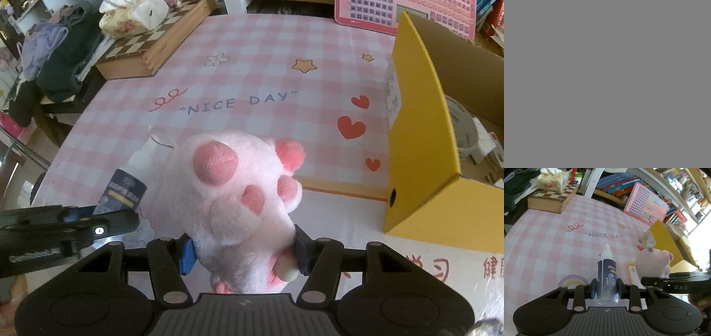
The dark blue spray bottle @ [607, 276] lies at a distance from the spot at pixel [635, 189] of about 536 mm.
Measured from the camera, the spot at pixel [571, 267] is 201 mm away.
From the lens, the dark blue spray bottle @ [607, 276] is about 133 mm away.
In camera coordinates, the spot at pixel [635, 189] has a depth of 435 mm.
